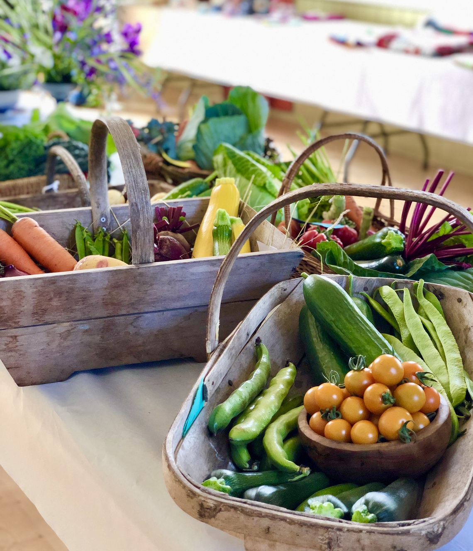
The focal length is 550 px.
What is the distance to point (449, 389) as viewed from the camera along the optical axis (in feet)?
2.42

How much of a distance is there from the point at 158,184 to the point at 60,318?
0.82 meters

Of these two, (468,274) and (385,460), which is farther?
(468,274)

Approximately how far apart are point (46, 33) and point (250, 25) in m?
2.83

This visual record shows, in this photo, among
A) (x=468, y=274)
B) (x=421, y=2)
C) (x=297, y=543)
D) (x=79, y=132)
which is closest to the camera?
(x=297, y=543)

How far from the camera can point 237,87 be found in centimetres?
180

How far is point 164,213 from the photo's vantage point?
1151mm

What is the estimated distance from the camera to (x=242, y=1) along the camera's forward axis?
5625mm

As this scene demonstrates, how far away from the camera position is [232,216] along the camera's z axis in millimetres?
1159

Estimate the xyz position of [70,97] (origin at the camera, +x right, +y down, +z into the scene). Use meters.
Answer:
(-0.78, -0.83, 2.59)

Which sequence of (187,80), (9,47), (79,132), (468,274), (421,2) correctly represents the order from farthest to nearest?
(187,80), (421,2), (9,47), (79,132), (468,274)

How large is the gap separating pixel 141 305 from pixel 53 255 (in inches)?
9.0

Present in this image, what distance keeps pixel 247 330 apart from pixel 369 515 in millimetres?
327

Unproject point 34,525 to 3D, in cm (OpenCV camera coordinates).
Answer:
(-57, 70, 155)

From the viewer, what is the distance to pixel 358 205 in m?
1.41

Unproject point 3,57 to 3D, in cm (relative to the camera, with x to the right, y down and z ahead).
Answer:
(-103, -97, 246)

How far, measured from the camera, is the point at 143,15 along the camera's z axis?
6.27m

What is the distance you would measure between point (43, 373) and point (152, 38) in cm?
584

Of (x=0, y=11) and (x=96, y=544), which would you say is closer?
(x=96, y=544)

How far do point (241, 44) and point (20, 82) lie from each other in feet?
9.64

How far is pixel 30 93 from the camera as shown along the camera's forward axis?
3857 mm

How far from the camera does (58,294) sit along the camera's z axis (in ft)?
2.71

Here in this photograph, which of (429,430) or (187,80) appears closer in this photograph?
(429,430)
